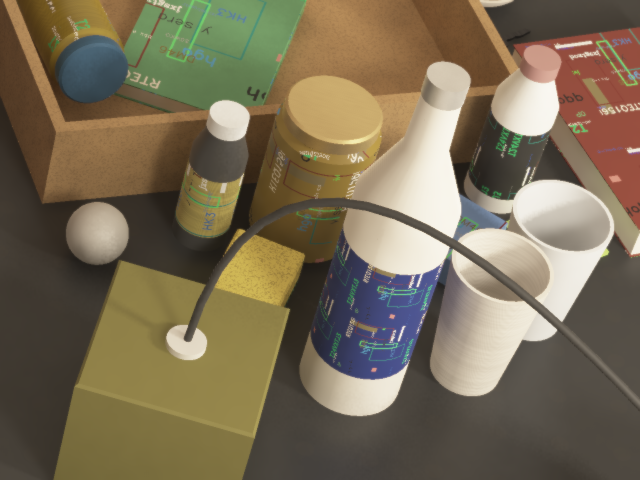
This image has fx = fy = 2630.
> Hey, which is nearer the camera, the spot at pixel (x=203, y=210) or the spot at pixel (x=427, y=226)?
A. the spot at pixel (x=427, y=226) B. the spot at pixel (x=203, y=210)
A
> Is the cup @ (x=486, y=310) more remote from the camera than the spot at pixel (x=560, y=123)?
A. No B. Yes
A
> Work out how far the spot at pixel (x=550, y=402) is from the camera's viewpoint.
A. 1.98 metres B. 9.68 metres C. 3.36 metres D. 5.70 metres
A
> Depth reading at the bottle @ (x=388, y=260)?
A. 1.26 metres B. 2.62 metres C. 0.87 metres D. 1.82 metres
D
